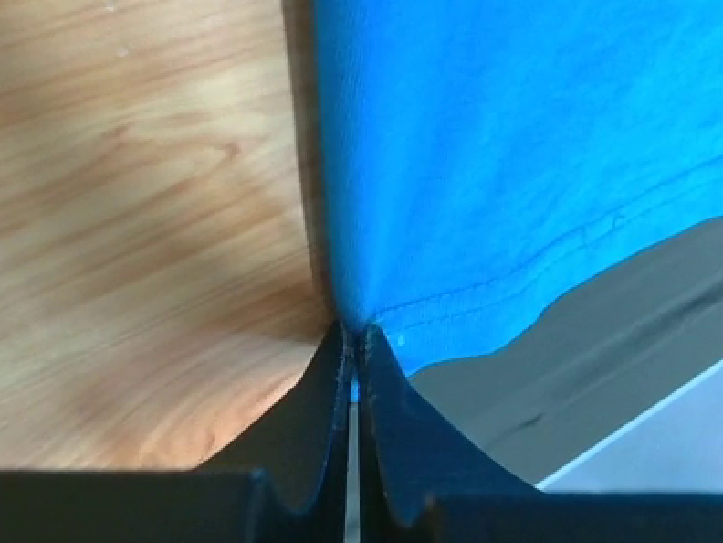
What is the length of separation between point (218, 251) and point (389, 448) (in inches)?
1.74

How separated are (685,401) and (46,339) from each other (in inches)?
11.12

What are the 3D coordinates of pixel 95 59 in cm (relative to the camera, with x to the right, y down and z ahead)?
(-3.1, -2.5, 8.2)

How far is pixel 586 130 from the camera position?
0.144 metres

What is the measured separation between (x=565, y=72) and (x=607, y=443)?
7.80 inches

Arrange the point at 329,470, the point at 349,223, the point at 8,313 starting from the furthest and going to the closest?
the point at 349,223 → the point at 8,313 → the point at 329,470

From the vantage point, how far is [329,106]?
0.102 metres

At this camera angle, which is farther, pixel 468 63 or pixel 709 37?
pixel 709 37

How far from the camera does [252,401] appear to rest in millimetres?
143

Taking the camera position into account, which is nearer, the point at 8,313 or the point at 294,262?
the point at 8,313

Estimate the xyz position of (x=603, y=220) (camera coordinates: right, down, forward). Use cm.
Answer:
(5.8, -1.2, 17.2)

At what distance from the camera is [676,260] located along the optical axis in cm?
21.1

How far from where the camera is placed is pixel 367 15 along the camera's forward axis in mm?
95

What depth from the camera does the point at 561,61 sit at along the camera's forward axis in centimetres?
12.7

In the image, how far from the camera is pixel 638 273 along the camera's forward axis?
0.202 metres

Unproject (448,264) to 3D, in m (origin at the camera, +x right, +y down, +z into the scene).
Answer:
(0.018, -0.002, 0.146)

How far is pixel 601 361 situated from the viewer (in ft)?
0.751

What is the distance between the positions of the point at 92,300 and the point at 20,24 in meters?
0.043

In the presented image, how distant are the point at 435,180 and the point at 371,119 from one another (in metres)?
0.023

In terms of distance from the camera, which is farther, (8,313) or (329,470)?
(8,313)

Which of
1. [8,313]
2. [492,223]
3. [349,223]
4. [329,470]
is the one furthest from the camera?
[492,223]

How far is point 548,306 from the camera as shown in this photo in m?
0.182

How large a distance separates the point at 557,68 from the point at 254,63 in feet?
0.200
